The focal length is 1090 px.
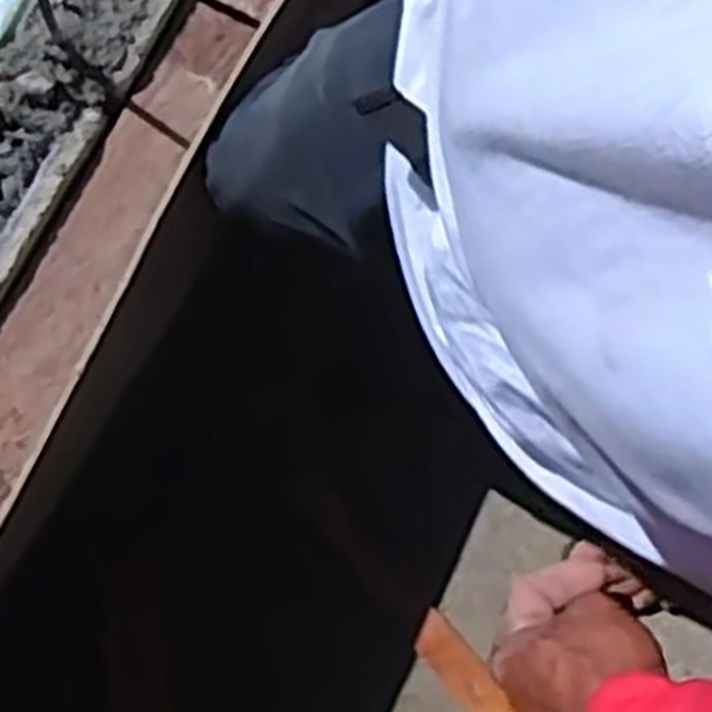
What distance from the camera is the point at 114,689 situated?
1.234 m

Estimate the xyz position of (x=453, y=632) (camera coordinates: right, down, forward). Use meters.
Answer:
(0.095, 0.283, 1.179)

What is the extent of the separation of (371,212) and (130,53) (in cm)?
31.5

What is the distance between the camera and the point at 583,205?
296mm

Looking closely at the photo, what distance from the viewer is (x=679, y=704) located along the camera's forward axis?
46.5 cm

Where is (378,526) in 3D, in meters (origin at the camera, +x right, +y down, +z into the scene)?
(0.021, 0.205, 1.363)

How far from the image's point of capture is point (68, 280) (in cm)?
78.6

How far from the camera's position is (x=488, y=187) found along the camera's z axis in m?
0.341

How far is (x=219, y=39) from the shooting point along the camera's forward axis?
827 mm

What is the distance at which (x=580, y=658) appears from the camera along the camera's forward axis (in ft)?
1.685

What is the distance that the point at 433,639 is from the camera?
3.863 feet

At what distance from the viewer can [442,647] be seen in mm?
1178

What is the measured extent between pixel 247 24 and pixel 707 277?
63.1 cm

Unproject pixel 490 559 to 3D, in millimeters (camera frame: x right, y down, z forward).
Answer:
(136, 210, 1194)
